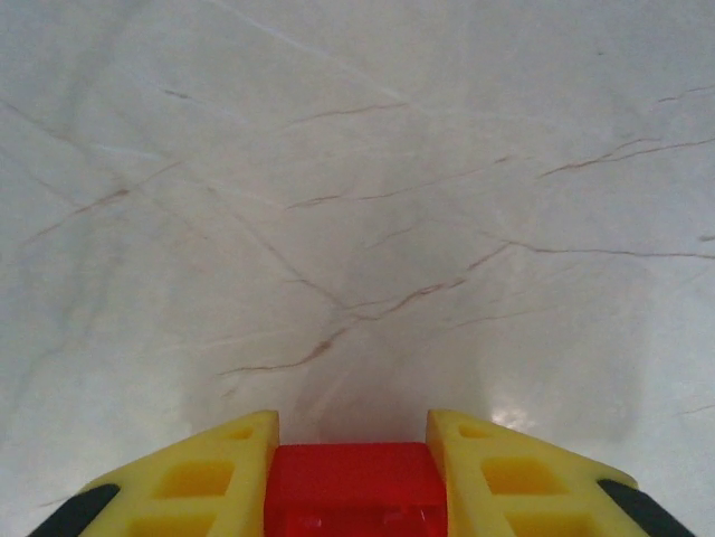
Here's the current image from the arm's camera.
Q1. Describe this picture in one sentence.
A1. Two yellow gripper fingers with black parts hold a red block over a pale, shiny surface with brownish veins.

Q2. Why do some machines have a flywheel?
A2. A flywheel stores energy as it spins, which helps keep the machine's speed steady.

Q3. Depth estimate for the red lego at (355,487), please. I need it in cm.
A3. 6.9 centimeters.

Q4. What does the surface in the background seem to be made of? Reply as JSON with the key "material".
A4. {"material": "marble or marble-look tile"}

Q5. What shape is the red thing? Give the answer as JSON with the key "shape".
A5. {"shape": "rectangular block"}

